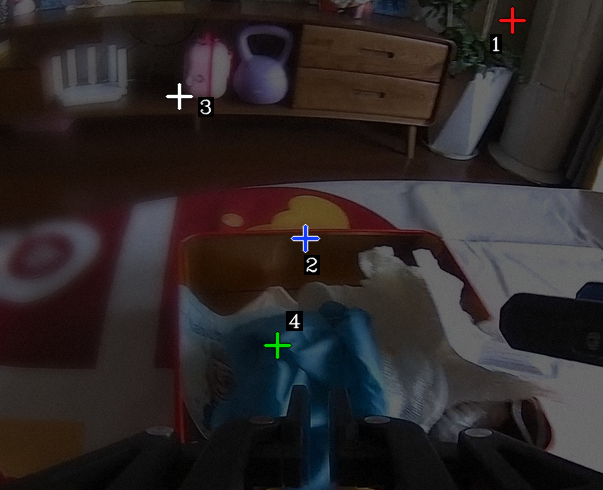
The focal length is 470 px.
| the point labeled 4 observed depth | 19.7 cm |
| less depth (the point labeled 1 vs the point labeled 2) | the point labeled 2 |
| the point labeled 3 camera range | 148.3 cm |
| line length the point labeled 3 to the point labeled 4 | 145.4 cm |
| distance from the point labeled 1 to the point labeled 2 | 167.4 cm |
